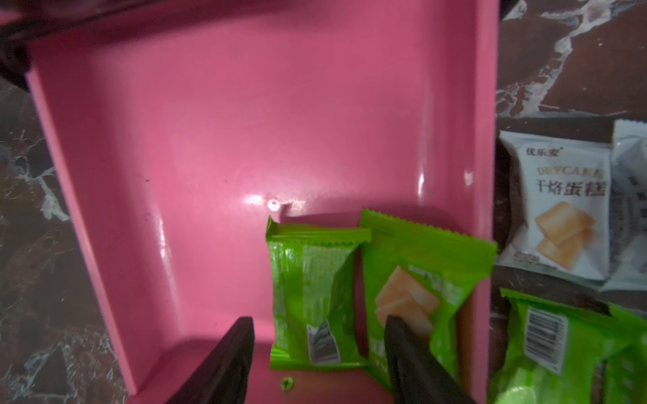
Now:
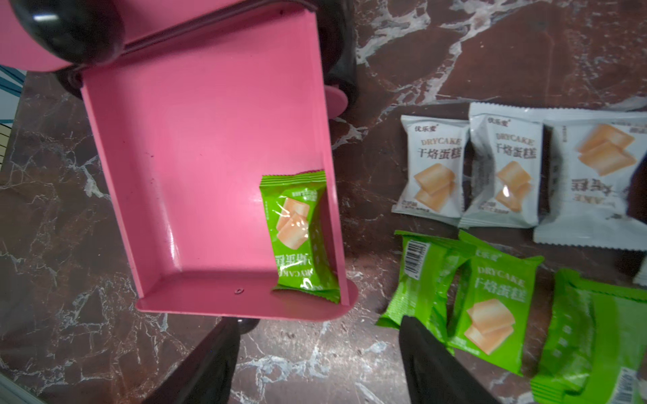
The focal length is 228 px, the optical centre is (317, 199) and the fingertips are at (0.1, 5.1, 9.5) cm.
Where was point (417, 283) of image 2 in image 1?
[557, 379]
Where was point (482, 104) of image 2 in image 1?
[633, 123]
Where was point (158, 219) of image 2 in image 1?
[157, 271]
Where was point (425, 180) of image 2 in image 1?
[549, 225]
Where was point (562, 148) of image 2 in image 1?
out of view
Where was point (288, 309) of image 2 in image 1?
out of view
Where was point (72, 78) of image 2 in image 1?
[8, 54]
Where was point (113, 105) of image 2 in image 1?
[83, 101]
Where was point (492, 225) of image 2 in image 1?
[641, 289]
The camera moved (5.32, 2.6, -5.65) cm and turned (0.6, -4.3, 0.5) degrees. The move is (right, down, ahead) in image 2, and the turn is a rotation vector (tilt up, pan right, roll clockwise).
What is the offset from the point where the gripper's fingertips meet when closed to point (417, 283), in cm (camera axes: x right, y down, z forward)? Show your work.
Same point in image 1: (557, 379)
Lens distortion: small
With the camera's turn undone = (557, 379) rotated by (-0.6, 4.3, -0.5) degrees = (601, 397)
Parallax in x = 601 - 417 = 184 px
Pixels from centre = 601 - 317 = 284 px
Depth = (focal length * move right - pixels from centre * move ahead) / parallax = (228 * 5.32 - 284 * (-5.65)) / 184 = (1212.96 - (-1604.6)) / 184 = 2817.56 / 184 = 15.3 cm
Right of the camera ≈ 6.7 cm
Down from the camera ≈ 5.3 cm
Offset = (right, down, depth) - fingertips = (6.7, 5.3, 15.3) - (0.1, 5.1, 9.5) = (6.6, 0.2, 5.8) cm
Between the fingers? no
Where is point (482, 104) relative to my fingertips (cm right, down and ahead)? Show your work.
Same point in image 1: (633, 123)
Lens distortion: small
With the camera's turn undone = (633, 123) rotated by (-0.6, 4.3, -0.5) degrees = (687, 114)
Parallax in x = 687 - 482 = 205 px
Pixels from centre = 687 - 317 = 370 px
Depth = (focal length * move right - pixels from centre * move ahead) / parallax = (228 * 5.32 - 370 * (-5.65)) / 205 = (1212.96 - (-2090.5)) / 205 = 3303.46 / 205 = 16.1 cm
Right of the camera ≈ 11.7 cm
Down from the camera ≈ -6.2 cm
Offset = (right, down, depth) - fingertips = (11.7, -6.2, 16.1) - (0.1, 5.1, 9.5) = (11.6, -11.3, 6.6) cm
Between the fingers? no
